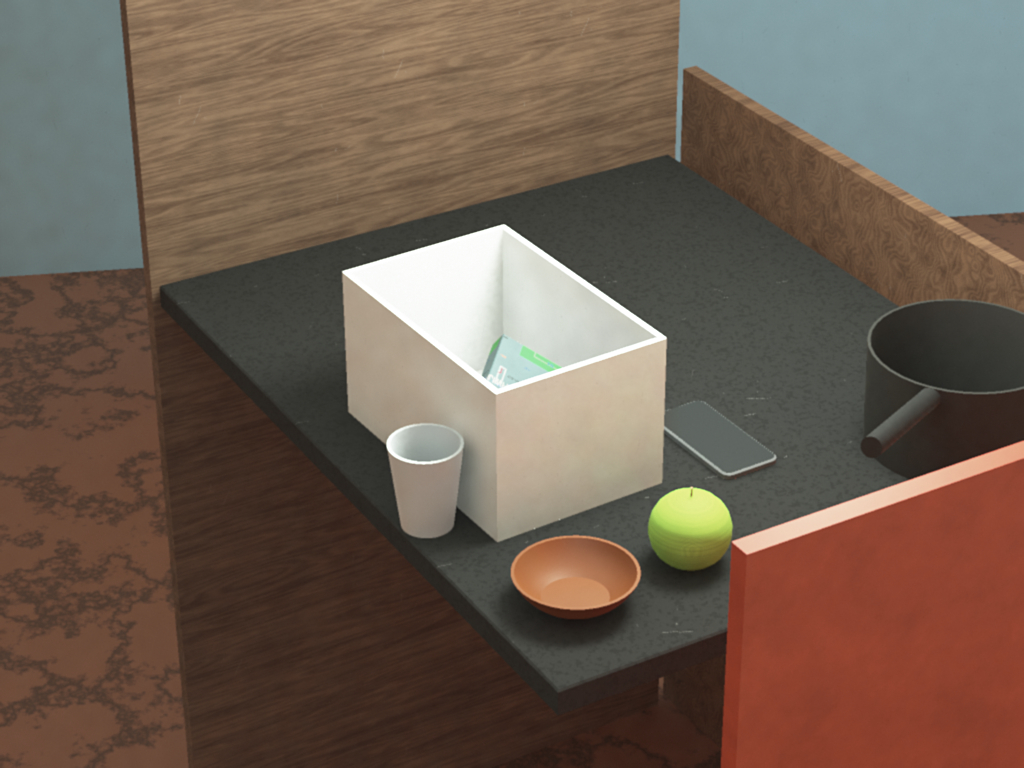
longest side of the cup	0.11m
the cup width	0.06m
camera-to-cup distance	2.39m
